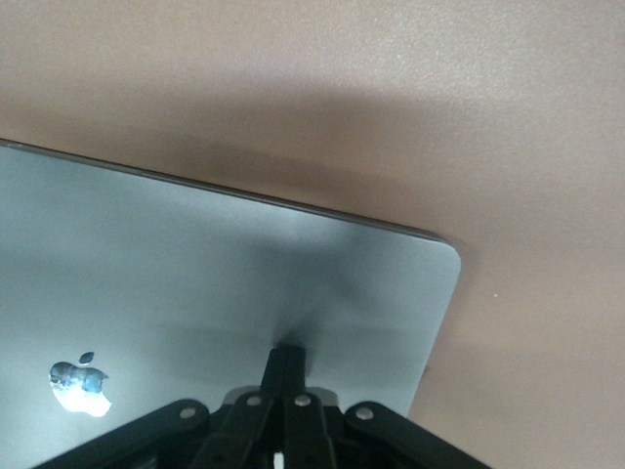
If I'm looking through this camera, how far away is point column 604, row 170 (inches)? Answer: 5.3
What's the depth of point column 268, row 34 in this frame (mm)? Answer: 130
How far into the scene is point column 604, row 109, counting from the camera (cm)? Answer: 12.8
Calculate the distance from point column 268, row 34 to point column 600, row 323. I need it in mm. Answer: 172
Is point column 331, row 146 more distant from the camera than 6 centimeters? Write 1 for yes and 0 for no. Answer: 1
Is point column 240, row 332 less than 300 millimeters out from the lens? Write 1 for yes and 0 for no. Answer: 1
